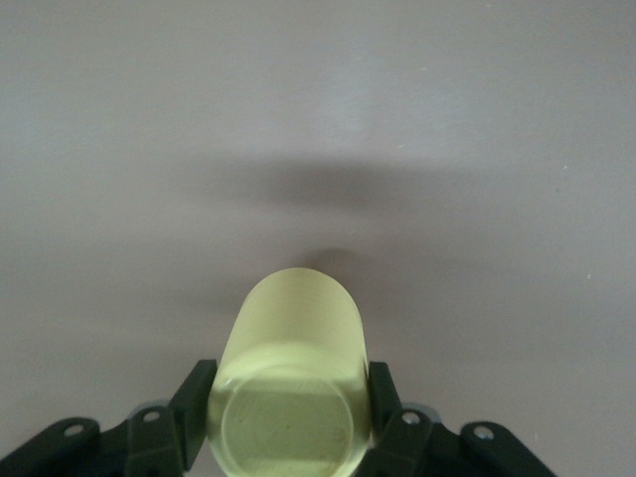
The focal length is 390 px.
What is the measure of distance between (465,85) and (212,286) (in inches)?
9.09

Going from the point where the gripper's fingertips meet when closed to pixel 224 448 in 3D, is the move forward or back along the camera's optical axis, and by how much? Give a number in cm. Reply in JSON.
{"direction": "back", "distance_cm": 3.3}

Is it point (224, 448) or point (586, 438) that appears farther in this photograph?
point (586, 438)

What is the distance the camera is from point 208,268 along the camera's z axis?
0.961 ft

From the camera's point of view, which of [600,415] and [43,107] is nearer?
[43,107]

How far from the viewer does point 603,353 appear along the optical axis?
0.29 meters

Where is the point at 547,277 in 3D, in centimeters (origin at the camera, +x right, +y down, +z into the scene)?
(16.5, 2.8, 27.9)

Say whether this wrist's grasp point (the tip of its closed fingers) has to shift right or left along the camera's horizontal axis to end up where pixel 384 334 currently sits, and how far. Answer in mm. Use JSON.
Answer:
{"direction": "right", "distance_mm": 60}

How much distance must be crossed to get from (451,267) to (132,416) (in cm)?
22.9

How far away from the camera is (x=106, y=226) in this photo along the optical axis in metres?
0.29

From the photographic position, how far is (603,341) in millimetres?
286

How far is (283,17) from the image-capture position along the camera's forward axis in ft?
0.83

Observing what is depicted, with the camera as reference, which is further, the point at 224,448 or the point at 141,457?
the point at 224,448

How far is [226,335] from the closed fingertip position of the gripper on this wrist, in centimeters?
15.5

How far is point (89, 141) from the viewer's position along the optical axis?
0.28 m

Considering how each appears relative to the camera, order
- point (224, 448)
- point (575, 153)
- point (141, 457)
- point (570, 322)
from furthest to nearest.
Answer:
point (570, 322) → point (575, 153) → point (224, 448) → point (141, 457)

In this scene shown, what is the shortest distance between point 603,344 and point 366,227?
0.659 feet

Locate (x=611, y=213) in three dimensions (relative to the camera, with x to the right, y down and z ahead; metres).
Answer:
(0.204, -0.019, 0.266)

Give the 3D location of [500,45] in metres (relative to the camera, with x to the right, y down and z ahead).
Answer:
(0.117, -0.127, 0.248)

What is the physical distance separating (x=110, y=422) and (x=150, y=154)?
0.761 feet

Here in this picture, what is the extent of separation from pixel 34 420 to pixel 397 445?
370mm

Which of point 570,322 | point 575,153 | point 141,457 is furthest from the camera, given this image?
point 570,322

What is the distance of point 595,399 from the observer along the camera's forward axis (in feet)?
0.97

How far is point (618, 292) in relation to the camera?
0.912ft

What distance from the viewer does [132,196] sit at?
0.932 ft

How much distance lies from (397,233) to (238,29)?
177mm

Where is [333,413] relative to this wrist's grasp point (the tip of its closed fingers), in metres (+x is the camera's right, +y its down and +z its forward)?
(0.015, -0.001, -0.035)
